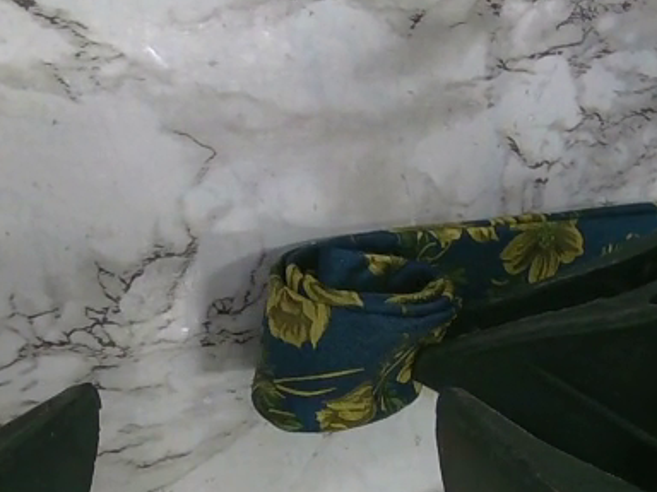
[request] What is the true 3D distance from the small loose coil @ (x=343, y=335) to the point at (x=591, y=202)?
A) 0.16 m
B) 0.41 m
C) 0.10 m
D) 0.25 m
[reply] A
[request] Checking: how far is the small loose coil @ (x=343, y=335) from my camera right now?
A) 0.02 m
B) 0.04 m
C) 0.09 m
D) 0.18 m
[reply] D
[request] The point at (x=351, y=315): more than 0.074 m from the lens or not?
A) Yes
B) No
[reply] A
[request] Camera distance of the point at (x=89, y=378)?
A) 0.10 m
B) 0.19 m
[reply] B
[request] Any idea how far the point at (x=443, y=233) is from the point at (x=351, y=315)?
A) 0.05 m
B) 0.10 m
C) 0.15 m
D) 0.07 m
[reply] D
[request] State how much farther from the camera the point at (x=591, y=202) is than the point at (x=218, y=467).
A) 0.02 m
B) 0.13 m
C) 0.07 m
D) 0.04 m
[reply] C
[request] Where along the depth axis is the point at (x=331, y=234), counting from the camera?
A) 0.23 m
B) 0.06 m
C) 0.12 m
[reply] A
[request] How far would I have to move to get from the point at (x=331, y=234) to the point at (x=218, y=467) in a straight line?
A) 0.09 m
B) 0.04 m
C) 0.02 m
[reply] A
